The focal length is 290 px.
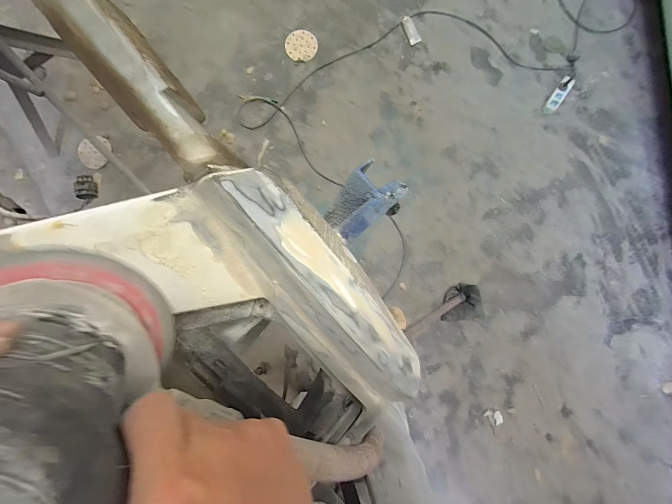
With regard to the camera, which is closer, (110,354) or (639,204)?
(110,354)

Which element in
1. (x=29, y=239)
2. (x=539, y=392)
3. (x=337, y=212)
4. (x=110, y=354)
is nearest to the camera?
(x=110, y=354)

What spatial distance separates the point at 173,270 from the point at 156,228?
0.118 ft

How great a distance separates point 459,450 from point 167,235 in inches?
59.51

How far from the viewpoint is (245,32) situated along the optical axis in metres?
1.339

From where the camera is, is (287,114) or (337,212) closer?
(337,212)

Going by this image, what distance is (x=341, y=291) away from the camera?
266 mm

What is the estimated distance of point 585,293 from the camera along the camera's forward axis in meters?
1.336

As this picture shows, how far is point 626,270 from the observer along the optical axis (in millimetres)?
1395

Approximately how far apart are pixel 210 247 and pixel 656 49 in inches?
84.75

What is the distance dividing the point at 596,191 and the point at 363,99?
1.153m

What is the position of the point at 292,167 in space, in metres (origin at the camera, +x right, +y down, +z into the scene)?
(-0.197, -0.381, 1.335)

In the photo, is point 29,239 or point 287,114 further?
point 287,114

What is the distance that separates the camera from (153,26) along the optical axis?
54.54 inches

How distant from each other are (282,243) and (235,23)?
157.8 cm

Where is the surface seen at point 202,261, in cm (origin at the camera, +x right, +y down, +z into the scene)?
(-11.0, 0.8, 24.3)

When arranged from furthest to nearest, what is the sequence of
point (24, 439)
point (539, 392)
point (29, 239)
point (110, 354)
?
point (539, 392) → point (29, 239) → point (110, 354) → point (24, 439)

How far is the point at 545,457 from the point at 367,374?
4.892 feet

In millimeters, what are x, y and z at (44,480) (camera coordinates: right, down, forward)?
(-85, 67, 86)

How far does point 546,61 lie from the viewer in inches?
54.59

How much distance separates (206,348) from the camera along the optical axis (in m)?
0.290

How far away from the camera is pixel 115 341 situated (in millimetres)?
182

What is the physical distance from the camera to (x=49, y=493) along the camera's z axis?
8.6 centimetres
